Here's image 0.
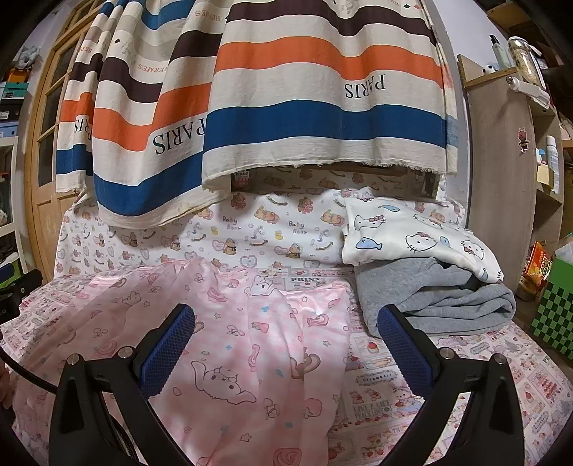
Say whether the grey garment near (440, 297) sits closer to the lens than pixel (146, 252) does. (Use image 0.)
Yes
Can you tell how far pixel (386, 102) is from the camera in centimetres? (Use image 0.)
It's about 31.5 cm away.
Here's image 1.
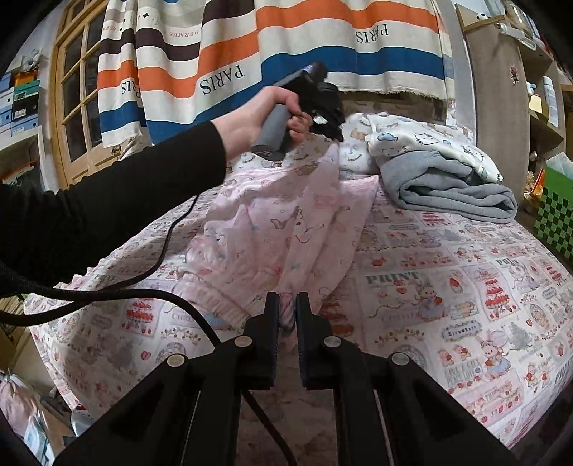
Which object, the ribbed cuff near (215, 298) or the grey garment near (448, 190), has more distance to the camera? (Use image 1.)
It would be the grey garment.
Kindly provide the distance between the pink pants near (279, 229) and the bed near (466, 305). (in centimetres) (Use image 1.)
About 20.2 cm.
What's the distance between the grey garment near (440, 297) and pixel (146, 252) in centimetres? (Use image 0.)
It comes to 57.1 cm.
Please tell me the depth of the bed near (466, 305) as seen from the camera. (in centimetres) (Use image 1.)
13.9 cm from the camera.
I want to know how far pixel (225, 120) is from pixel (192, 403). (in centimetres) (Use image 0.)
Estimated: 35.8 cm.
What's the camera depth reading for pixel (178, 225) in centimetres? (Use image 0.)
Somewhere near 42.7 cm.
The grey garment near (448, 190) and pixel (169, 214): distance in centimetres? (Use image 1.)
roughly 51.3 cm
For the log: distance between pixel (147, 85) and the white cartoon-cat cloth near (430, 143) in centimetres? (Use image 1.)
My estimate is 60.6 cm.
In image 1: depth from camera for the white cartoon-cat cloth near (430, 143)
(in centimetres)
The camera is 27.7 cm from the white cartoon-cat cloth near (430, 143).
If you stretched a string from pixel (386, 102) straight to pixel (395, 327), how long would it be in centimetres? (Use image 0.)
Looks like 39.4 cm.
